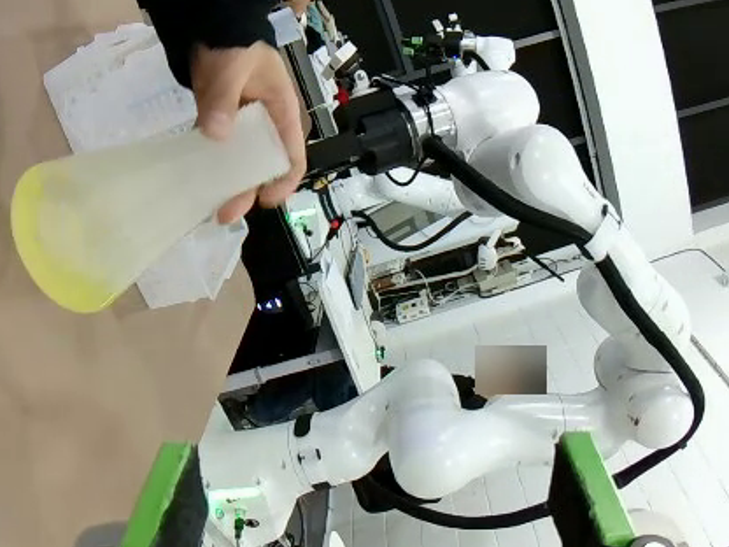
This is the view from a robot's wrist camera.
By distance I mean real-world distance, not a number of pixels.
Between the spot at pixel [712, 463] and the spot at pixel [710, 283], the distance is 1.63m.
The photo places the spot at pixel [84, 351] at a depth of 0.50m.
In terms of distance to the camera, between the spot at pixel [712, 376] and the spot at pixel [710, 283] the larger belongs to the spot at pixel [710, 283].
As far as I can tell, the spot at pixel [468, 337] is 4.56m from the camera.
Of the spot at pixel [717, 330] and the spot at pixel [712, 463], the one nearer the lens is the spot at pixel [712, 463].
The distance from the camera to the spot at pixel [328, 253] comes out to 2.18m.
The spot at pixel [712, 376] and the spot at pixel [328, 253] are 2.40m apart.
